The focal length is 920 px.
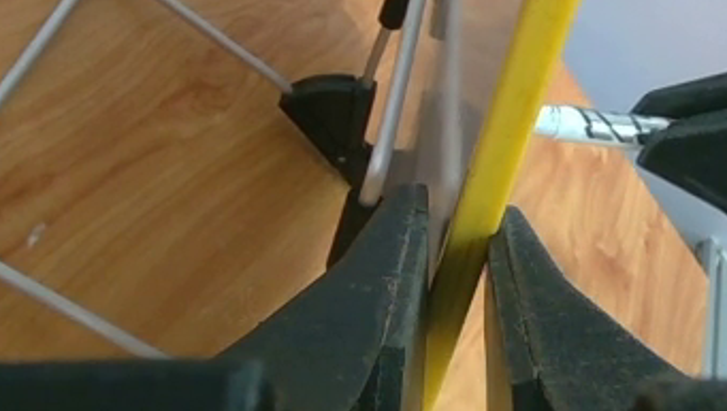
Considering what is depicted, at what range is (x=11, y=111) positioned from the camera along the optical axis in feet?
0.999

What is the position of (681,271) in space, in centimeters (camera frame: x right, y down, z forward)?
(25.6, 5.3, 72.7)

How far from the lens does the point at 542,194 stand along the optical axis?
0.593m

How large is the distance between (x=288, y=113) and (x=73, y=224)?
0.125 m

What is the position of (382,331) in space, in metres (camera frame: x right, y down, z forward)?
(0.002, 0.012, 0.090)

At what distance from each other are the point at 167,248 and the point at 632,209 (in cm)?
46.9

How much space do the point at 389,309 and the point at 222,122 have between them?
293 mm

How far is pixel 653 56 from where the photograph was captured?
77.3 cm

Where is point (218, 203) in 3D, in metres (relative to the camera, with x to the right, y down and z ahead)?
(-0.054, -0.002, 0.359)

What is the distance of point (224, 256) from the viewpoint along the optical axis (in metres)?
0.350

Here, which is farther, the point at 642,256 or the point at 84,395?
the point at 642,256

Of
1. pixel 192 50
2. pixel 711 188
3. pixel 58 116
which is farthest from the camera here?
pixel 192 50

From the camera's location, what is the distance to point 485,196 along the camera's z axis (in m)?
0.119

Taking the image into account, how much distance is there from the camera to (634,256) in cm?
66.6

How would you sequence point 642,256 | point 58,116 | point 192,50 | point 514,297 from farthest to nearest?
point 642,256 → point 192,50 → point 58,116 → point 514,297

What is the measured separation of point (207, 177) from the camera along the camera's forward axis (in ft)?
1.183

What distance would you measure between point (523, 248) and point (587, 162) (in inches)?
22.91

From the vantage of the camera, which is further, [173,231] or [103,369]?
[173,231]

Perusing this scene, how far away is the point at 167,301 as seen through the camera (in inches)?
12.63

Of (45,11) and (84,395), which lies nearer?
(84,395)

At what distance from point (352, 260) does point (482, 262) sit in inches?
0.80

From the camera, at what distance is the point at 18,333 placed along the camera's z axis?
276mm

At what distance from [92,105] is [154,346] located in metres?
0.088
